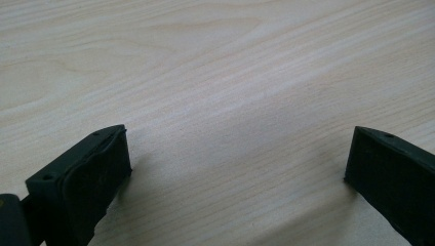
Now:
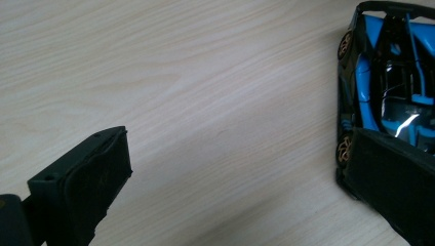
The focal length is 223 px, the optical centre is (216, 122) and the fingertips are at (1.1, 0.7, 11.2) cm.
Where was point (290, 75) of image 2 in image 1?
[409, 28]
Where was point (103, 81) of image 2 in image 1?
[163, 20]
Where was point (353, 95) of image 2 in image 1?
out of view
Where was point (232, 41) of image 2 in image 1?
out of view
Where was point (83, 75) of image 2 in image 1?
[138, 12]
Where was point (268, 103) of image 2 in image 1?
[384, 58]
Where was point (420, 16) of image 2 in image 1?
out of view
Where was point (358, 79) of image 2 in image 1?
out of view
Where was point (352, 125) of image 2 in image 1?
out of view
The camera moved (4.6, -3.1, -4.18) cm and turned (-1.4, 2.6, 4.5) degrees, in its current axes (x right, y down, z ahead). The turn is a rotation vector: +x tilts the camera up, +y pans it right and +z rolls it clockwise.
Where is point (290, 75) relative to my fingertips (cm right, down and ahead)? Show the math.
Match in image 1: (409, 28)
Lens distortion: small
Corrected for the turn = (409, 28) rotated by (1.4, -2.6, -4.5) degrees = (386, 11)
Shift in x = 386 − 290 = 96 px
Pixels from centre = 386 − 216 = 170 px
Depth = (focal length × move right − pixels from centre × move ahead) ÷ shift = (223 × 4.6 − 170 × (-4.18)) ÷ 96 = (1025.8 − (-710.6)) ÷ 96 = 1736.4 ÷ 96 = 18.1 cm
Right of the camera = (x − centre x) × depth ÷ focal length = (290 − 216) × 18.1 ÷ 223 = 6.0 cm
Down from the camera = (y − centre y) × depth ÷ focal length = (75 − 122) × 18.1 ÷ 223 = -3.8 cm
From the fingertips = (right, down, depth) − fingertips = (6.0, -3.8, 18.1) − (1.1, 0.7, 11.2) = (4.9, -4.5, 6.9) cm
Between the fingers? no
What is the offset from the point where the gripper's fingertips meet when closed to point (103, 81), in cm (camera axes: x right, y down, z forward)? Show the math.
Match in image 1: (163, 20)
Lens distortion: small
Corrected for the turn = (163, 20) rotated by (1.4, -2.6, -4.5) degrees = (143, 17)
Shift in y = 17 − 81 = -64 px
Pixels from centre = 17 − 122 = -105 px
Depth = (focal length × move down − pixels from centre × move ahead) ÷ shift = (223 × (-3.1) − (-105) × (-4.18)) ÷ (-64) = (-691.3 − 438.9) ÷ (-64) = -1130.2 ÷ (-64) = 17.7 cm
Right of the camera = (x − centre x) × depth ÷ focal length = (103 − 216) × 17.7 ÷ 223 = -9.0 cm
Down from the camera = (y − centre y) × depth ÷ focal length = (81 − 122) × 17.7 ÷ 223 = -3.3 cm
From the fingertips = (right, down, depth) − fingertips = (-9.0, -3.3, 17.7) − (1.1, 0.7, 11.2) = (-10.1, -4.0, 6.5) cm
Between the fingers? no
